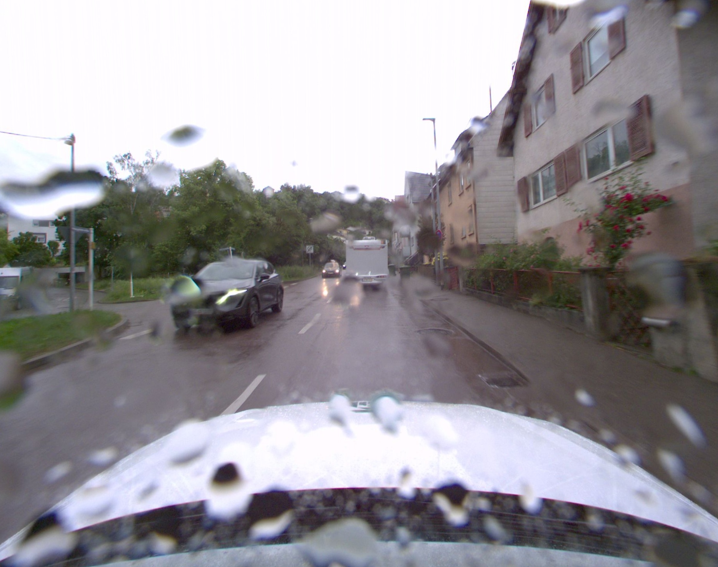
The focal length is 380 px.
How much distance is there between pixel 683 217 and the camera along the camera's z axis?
7286 millimetres

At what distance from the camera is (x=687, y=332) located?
179 inches

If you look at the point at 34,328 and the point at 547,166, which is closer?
the point at 34,328

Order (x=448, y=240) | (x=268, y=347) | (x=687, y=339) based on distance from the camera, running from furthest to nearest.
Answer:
(x=448, y=240) > (x=268, y=347) > (x=687, y=339)

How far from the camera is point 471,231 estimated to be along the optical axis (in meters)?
21.5

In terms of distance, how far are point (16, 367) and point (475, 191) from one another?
19.7 meters

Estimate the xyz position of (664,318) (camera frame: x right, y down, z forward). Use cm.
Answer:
(376, 41, 466)

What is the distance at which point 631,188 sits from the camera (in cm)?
857

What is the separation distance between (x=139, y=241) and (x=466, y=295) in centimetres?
4305

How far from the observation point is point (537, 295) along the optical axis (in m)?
8.54

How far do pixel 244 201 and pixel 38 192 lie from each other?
59.6m

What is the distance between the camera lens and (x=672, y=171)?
295 inches

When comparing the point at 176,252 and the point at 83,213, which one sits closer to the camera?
the point at 176,252

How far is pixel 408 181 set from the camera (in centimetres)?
4762

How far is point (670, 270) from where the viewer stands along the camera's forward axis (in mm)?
4662

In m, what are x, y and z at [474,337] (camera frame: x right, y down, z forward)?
(2.18, 0.98, 7.21)

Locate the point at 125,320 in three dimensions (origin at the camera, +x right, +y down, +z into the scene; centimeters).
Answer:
(-594, 91, 977)

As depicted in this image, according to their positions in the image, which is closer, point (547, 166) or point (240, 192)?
point (547, 166)

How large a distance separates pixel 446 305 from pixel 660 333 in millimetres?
6545

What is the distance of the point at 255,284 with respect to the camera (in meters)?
9.31

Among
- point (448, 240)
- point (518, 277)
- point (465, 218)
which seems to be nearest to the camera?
point (518, 277)

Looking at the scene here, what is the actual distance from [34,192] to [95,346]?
89.0 m

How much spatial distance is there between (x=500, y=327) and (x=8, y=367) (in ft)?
26.6
